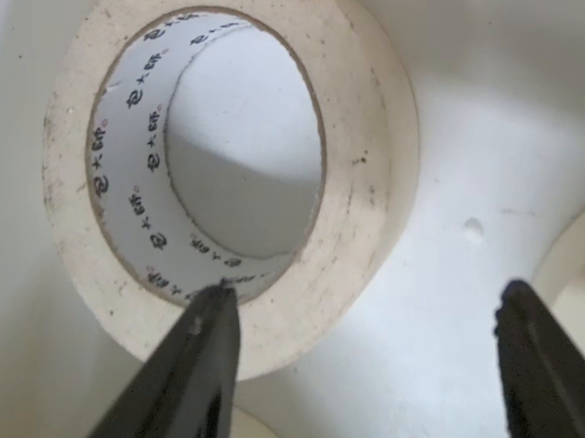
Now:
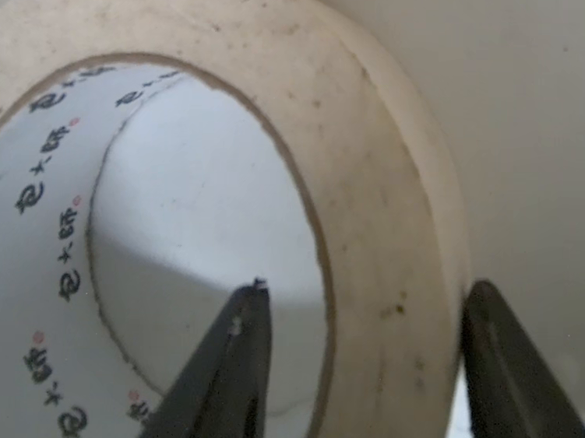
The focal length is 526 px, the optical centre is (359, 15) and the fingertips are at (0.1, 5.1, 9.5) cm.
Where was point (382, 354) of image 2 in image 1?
[351, 184]
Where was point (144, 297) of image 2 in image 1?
[200, 175]
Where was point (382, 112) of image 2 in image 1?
[360, 47]
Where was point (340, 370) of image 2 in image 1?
[327, 193]
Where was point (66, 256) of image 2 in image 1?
[152, 143]
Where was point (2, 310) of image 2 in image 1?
[117, 167]
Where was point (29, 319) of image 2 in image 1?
[131, 176]
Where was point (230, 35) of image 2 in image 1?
out of view
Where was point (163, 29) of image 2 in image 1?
out of view
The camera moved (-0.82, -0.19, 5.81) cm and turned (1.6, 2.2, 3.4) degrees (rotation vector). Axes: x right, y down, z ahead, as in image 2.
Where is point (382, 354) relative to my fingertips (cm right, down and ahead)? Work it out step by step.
In image 1: (351, 184)
Lens distortion: small
Corrected for the turn = (351, 184) rotated by (-1.6, -2.2, -3.4) degrees = (341, 201)
Disparity in y = 201 - 354 = -153 px
Pixels from centre = 201 - 15 = 186 px
Depth = (focal length · move down - pixels from centre · move ahead) / disparity = (526 · (-0.19) - 186 · 5.81) / (-153) = (-99.94 - 1080.66) / (-153) = -1180.6 / (-153) = 7.7 cm
Right of the camera ≈ 0.3 cm
Down from the camera ≈ 4.6 cm
Offset = (right, down, depth) - fingertips = (0.3, 4.6, 7.7) - (0.1, 5.1, 9.5) = (0.2, -0.5, -1.8) cm
If I closed now, would that point be between the fingertips? maybe
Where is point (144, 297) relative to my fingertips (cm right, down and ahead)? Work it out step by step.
In image 1: (200, 175)
Lens distortion: small
Corrected for the turn = (200, 175) rotated by (-1.6, -2.2, -3.4) degrees = (187, 203)
Disparity in y = 203 - 297 = -94 px
Pixels from centre = 203 - 15 = 188 px
Depth = (focal length · move down - pixels from centre · move ahead) / disparity = (526 · (-0.19) - 188 · 5.81) / (-94) = (-99.94 - 1092.28) / (-94) = -1192.22 / (-94) = 12.7 cm
Right of the camera ≈ -5.2 cm
Down from the camera ≈ 6.4 cm
Offset = (right, down, depth) - fingertips = (-5.2, 6.4, 12.7) - (0.1, 5.1, 9.5) = (-5.3, 1.3, 3.2) cm
If I closed now, would that point be between the fingertips? no
